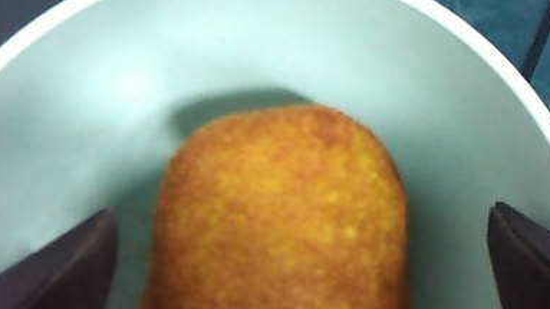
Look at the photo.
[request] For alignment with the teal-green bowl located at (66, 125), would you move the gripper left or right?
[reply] Left.
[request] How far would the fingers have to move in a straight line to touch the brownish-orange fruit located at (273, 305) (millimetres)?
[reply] About 16 mm.
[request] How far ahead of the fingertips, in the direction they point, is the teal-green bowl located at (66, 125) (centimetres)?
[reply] About 2.1 cm.
